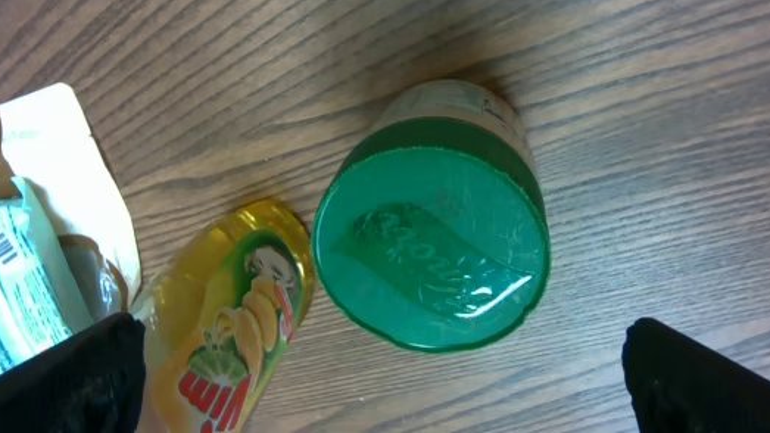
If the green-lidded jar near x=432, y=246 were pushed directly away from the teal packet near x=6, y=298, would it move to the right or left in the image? right
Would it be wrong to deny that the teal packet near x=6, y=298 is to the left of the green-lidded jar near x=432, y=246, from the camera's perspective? yes
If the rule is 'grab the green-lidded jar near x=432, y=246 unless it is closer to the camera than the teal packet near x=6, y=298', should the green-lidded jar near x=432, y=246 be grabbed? no
